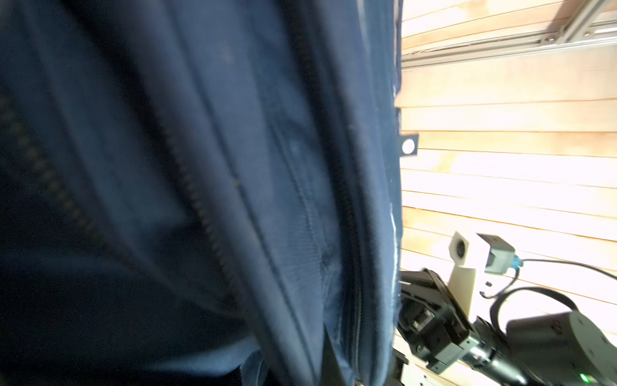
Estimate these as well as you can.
Of point (478, 359) and point (460, 42), the more remote from the camera is point (460, 42).
Looking at point (280, 347) and point (444, 158), the one further back is point (444, 158).
Going straight from point (555, 26) to point (517, 363) covers 74 cm.
